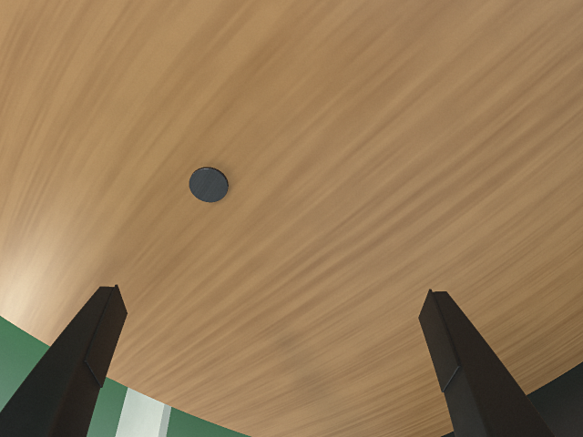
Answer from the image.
**Left of the end effector or right of it, where's the coin?**
left

**State whether pixel (571, 352) appears left or right of the gripper.**
right

**How far do I shift left or right to line up with pixel (284, 137)? (Unit: inches)**
0.2 right

**What depth does the camera see the coin at? (Unit: inches)**
7.2

